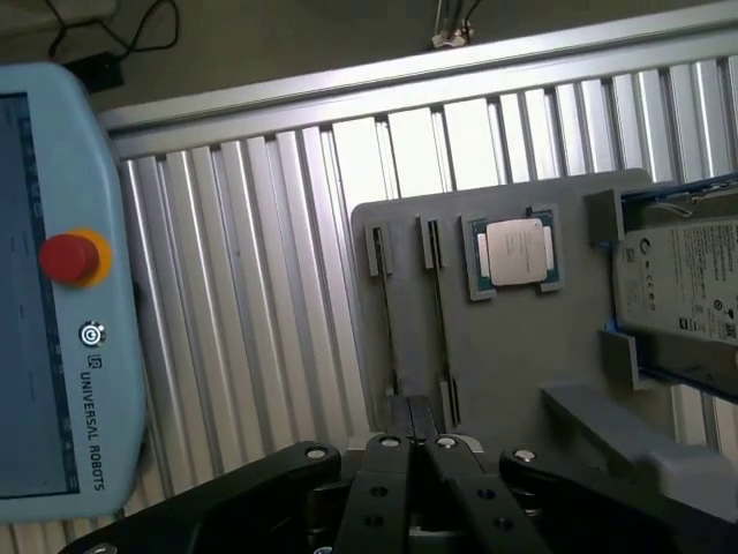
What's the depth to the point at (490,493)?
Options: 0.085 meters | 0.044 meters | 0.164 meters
0.085 meters
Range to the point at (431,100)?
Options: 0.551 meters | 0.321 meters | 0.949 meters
0.321 meters
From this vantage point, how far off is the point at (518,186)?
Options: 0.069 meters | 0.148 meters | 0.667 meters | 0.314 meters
0.314 meters
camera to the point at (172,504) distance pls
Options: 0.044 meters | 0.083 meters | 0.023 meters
0.083 meters
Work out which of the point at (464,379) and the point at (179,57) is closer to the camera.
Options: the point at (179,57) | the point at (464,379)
the point at (464,379)
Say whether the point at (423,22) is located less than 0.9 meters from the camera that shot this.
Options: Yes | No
No
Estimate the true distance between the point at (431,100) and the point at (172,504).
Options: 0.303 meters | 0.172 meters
0.303 meters
